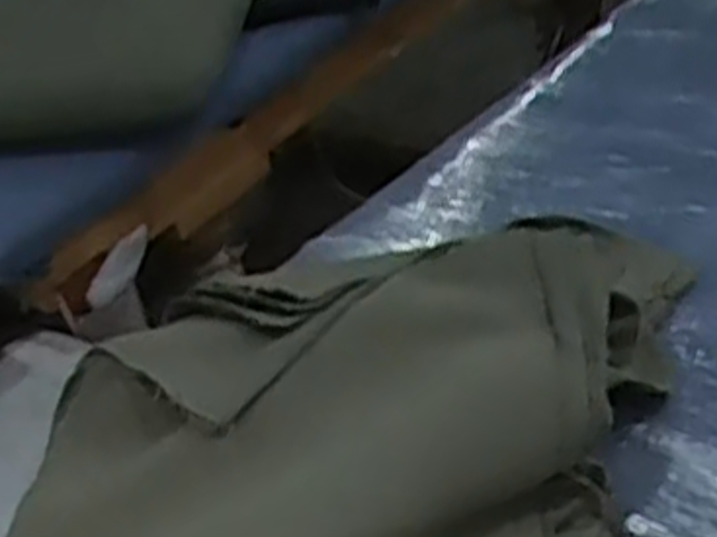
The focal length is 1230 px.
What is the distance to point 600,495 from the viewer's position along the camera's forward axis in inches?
37.33

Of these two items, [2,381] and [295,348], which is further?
[2,381]

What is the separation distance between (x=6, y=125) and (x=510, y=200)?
552mm

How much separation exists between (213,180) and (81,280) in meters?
0.195

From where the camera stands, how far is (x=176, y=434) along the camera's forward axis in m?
1.003

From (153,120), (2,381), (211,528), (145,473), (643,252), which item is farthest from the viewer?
(153,120)

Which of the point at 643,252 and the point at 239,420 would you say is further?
the point at 643,252

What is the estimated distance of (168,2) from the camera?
139.4cm

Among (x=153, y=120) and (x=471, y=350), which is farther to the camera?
(x=153, y=120)

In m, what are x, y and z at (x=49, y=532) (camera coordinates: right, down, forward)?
(-0.249, 0.212, 0.976)

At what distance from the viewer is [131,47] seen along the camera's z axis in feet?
4.420

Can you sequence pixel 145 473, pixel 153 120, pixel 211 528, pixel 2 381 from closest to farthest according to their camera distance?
pixel 211 528
pixel 145 473
pixel 2 381
pixel 153 120

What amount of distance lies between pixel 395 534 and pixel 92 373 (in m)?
0.372

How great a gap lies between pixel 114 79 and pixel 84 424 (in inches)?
17.33

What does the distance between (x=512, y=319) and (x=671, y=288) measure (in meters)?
0.232

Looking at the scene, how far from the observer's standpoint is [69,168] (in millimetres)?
1325

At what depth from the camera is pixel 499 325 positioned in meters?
0.969

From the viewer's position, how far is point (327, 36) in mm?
1498

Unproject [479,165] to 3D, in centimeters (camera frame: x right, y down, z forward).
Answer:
(13.8, -11.7, 141.0)

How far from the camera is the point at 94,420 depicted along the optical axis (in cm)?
106.3

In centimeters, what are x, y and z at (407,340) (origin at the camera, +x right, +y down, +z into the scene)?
(3.9, 5.7, 97.1)

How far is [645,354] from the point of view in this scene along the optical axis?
1054 mm

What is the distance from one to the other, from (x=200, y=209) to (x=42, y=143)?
0.189m
